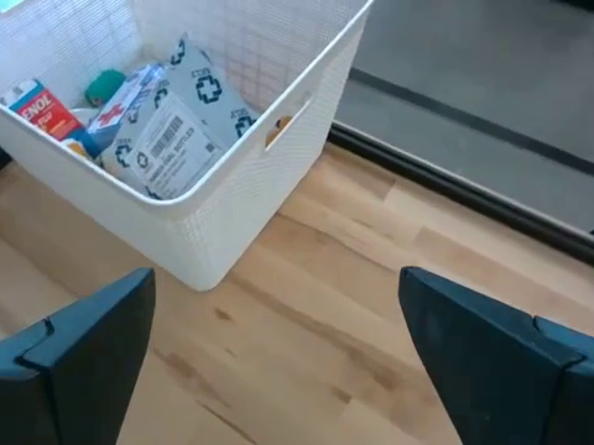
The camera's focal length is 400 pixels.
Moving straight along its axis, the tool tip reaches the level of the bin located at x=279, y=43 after 42 centimetres.
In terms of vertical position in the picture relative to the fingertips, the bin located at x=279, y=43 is further up.
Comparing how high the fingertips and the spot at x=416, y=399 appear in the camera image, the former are higher.
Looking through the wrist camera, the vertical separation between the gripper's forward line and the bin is 9 centimetres up.
